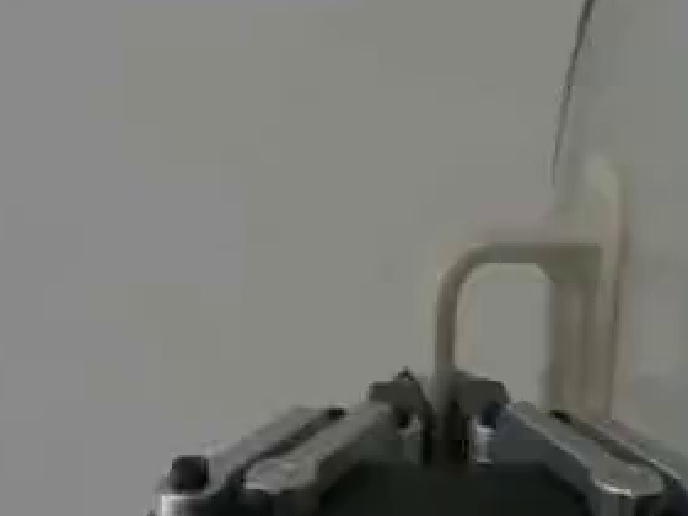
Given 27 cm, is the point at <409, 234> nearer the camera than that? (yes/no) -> No
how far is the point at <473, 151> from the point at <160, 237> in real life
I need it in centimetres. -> ~23.8 cm
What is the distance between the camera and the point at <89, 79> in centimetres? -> Estimated at 58.2 cm.
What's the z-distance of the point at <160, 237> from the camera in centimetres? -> Around 60.9 cm.
